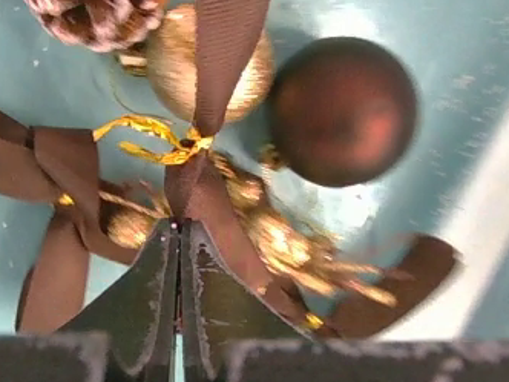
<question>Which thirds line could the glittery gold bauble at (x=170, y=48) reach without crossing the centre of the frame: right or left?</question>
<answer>Left.</answer>
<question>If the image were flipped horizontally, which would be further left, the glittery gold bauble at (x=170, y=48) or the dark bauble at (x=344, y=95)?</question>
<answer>The dark bauble.</answer>
